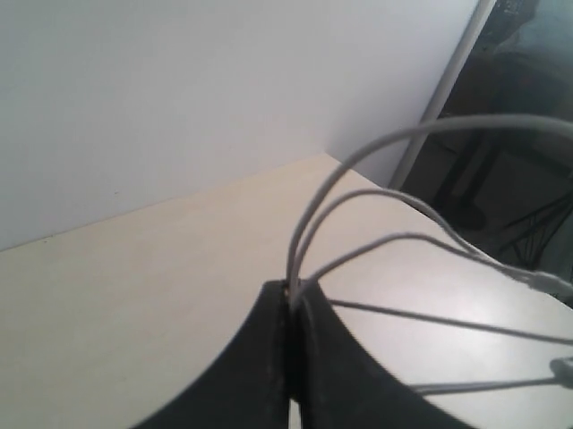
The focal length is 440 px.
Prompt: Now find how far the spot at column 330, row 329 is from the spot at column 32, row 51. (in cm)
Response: approximately 48.7 cm

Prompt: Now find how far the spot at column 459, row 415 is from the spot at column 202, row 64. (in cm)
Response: approximately 56.4 cm

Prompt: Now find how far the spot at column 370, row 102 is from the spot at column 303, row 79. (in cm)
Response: approximately 30.1 cm

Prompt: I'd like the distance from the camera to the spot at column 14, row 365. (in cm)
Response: approximately 44.5 cm

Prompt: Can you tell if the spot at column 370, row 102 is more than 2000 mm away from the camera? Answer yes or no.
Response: no

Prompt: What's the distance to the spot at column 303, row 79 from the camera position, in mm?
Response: approximately 822 mm

